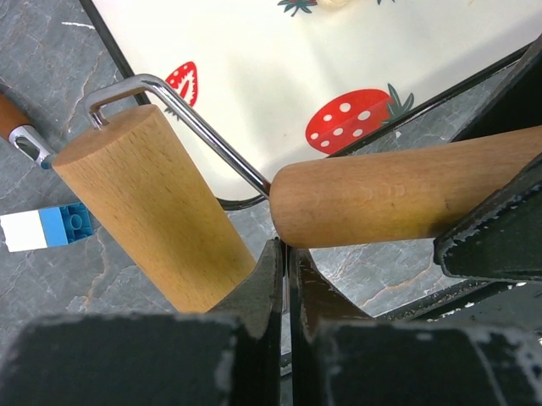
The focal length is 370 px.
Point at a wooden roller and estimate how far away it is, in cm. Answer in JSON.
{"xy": [126, 168], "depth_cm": 11.4}
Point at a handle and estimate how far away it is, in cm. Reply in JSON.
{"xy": [390, 196], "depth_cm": 9.9}
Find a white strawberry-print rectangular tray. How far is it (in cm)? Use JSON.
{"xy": [295, 72], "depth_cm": 27.4}
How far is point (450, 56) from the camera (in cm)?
25.7
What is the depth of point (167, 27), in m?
0.283
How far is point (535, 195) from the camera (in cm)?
7.1
